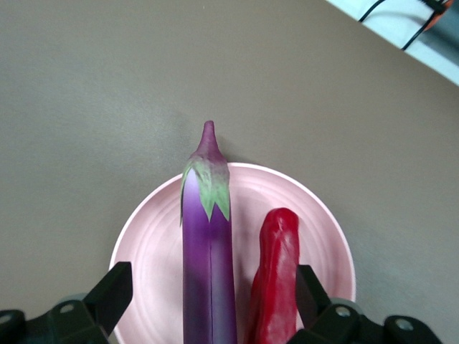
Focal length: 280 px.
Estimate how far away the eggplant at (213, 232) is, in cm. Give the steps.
True size ≈ 3.4 cm
Edge pixels: (182, 233), (231, 232)
Size in the image = sqrt((231 - 182)^2 + (233 - 232)^2) = 49 px
Depth = focal length * true size / size in the image = 280 * 3.4 / 49 = 19.4 cm
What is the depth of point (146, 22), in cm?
25.3
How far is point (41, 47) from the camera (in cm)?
24.9
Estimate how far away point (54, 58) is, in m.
0.249
